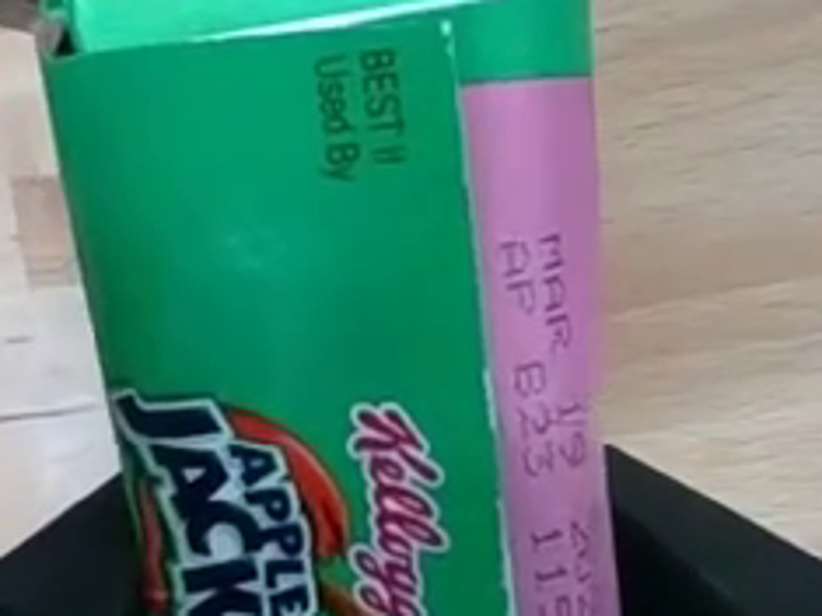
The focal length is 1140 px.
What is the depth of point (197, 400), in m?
0.073
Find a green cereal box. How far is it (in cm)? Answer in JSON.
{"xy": [323, 362], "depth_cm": 7.1}
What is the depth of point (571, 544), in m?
0.072
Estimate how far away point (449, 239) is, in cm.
6.8
